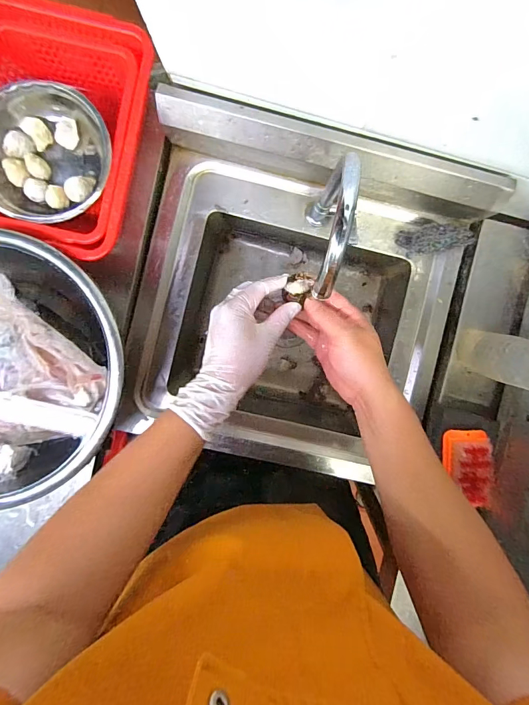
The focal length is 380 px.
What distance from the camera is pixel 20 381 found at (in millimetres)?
555

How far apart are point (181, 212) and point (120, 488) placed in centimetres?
41.9

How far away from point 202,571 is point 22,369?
0.397m

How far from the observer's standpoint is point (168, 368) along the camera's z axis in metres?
0.638

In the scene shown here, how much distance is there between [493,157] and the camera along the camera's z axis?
1.468ft

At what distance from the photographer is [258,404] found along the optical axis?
782mm

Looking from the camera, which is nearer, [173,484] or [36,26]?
[173,484]

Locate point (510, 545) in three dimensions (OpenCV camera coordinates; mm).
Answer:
(327, 250, 503)

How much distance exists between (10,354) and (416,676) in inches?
22.50

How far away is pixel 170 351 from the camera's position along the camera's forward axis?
63.2 centimetres

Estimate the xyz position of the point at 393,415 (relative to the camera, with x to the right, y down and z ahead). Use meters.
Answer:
(0.138, 0.063, 0.399)

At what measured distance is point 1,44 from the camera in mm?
484

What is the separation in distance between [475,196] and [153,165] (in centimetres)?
48.1

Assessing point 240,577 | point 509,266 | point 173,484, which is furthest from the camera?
point 509,266

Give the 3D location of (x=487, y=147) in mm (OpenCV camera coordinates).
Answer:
(291, -268, 440)

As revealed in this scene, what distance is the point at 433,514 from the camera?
377mm

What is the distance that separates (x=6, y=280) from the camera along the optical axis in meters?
0.504

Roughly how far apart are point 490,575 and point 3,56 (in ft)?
2.721

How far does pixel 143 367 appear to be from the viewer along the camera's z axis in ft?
2.070

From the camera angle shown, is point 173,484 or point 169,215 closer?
point 173,484

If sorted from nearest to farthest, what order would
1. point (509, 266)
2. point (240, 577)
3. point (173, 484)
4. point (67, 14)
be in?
point (240, 577) < point (173, 484) < point (67, 14) < point (509, 266)

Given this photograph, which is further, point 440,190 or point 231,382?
point 440,190

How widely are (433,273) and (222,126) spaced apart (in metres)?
0.398
